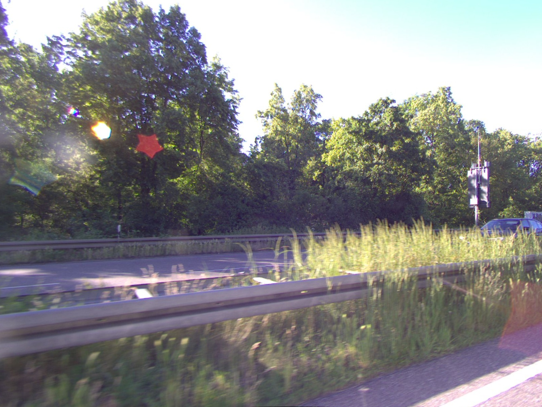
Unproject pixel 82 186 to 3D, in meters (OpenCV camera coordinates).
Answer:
(-14.53, -1.29, 26.83)

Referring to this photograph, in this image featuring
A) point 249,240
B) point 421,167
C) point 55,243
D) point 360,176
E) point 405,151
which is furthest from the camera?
point 405,151

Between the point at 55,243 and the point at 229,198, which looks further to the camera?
the point at 229,198

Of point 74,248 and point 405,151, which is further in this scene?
point 405,151

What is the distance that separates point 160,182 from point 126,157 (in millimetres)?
2324

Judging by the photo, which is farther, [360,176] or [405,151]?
[405,151]

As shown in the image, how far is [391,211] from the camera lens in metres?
24.9

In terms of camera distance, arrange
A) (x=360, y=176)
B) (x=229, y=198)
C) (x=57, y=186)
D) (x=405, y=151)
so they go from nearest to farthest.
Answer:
1. (x=229, y=198)
2. (x=360, y=176)
3. (x=405, y=151)
4. (x=57, y=186)

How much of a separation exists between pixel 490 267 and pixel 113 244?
12815 millimetres

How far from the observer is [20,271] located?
9.83 metres

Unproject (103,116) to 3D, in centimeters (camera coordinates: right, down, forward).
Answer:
(-893, -446, 1846)

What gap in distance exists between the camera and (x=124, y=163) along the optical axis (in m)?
17.1

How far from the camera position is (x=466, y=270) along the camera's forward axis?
16.2ft

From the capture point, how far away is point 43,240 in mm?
12648

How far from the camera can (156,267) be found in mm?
10080

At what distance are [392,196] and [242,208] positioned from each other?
11.7 m

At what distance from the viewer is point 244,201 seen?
2015 centimetres

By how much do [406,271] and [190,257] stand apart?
952 cm

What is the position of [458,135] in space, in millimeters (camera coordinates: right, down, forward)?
(17170, -6002, 29514)

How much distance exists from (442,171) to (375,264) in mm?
31839

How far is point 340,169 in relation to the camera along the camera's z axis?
22232 millimetres

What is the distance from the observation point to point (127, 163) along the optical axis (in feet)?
56.4

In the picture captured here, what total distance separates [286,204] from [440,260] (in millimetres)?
17231
